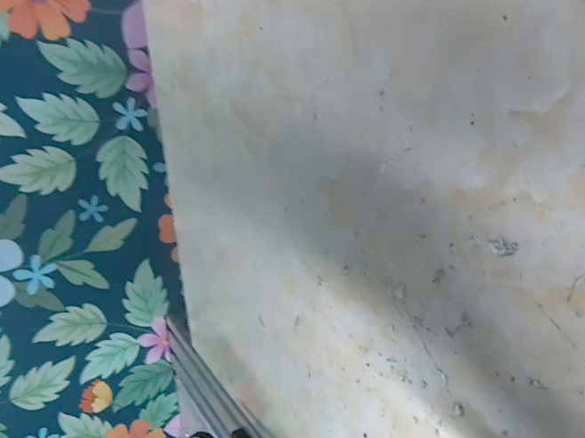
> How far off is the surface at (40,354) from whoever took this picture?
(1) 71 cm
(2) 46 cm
(1)
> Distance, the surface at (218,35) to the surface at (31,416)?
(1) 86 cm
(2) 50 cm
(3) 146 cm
(2)
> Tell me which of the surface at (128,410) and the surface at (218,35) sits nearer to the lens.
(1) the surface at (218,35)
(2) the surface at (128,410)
(1)
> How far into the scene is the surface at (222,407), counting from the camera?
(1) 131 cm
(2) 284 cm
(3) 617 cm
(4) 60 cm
(4)
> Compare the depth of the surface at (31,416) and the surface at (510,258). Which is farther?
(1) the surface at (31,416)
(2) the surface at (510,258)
(1)
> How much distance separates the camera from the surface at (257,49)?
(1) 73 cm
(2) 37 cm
(2)
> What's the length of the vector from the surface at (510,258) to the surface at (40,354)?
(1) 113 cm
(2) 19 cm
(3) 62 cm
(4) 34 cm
(3)
